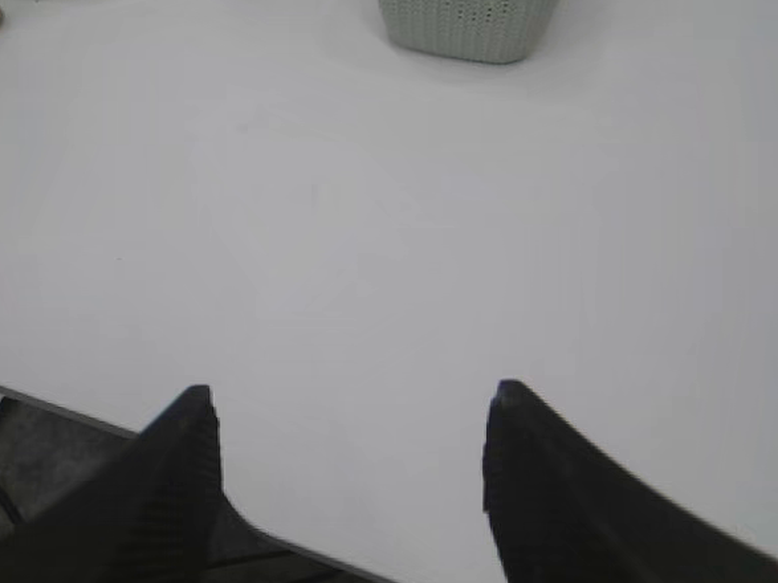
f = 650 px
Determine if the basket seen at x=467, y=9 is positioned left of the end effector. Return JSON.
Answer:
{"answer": false}
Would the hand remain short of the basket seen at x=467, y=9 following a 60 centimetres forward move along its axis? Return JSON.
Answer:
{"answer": false}
